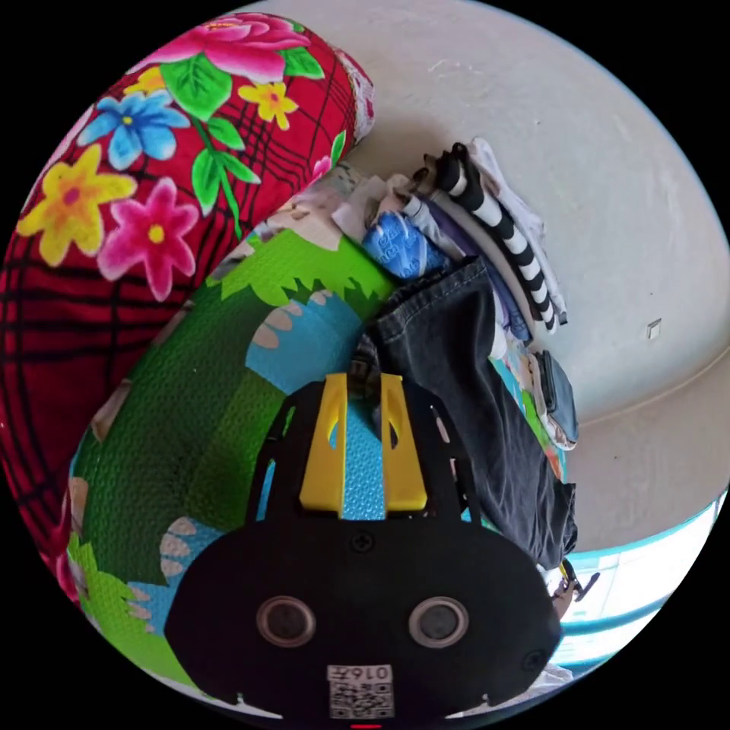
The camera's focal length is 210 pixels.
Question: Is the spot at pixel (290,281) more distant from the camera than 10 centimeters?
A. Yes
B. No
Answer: A

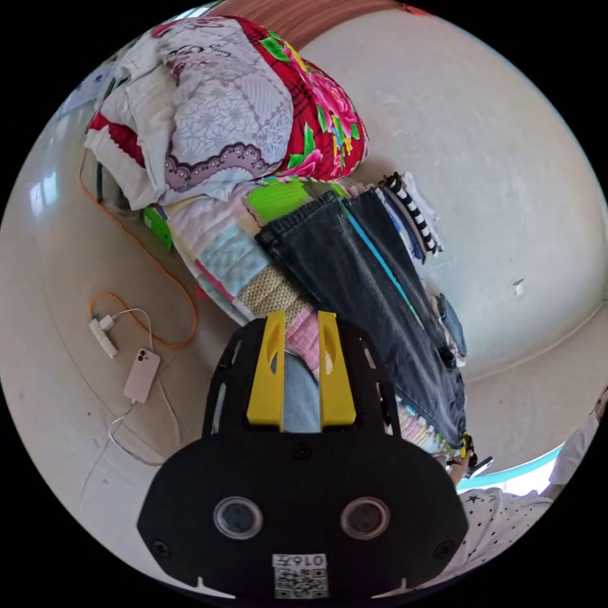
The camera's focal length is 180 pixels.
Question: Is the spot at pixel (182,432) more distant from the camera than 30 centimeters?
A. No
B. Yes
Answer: B

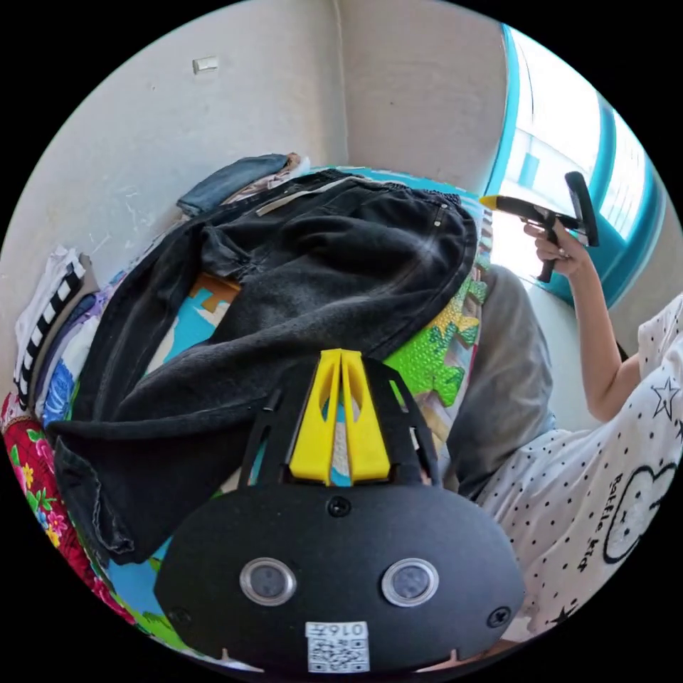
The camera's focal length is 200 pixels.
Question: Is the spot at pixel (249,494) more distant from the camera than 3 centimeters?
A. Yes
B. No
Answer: A

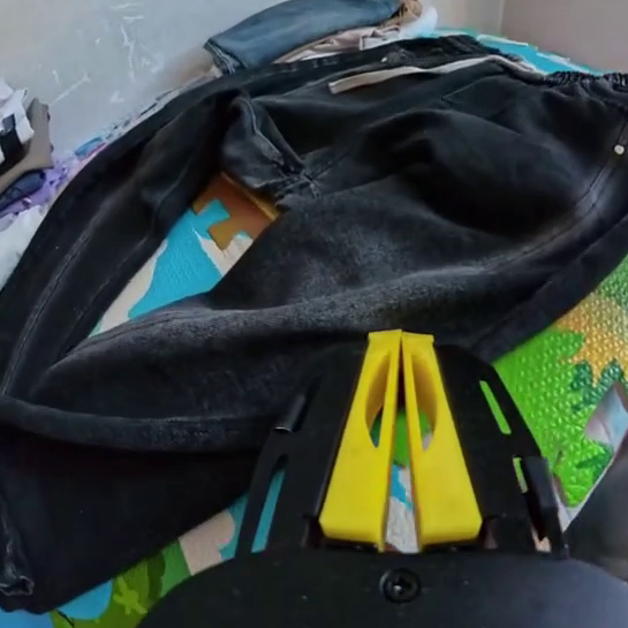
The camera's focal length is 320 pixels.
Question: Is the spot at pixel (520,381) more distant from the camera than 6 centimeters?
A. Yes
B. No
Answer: A

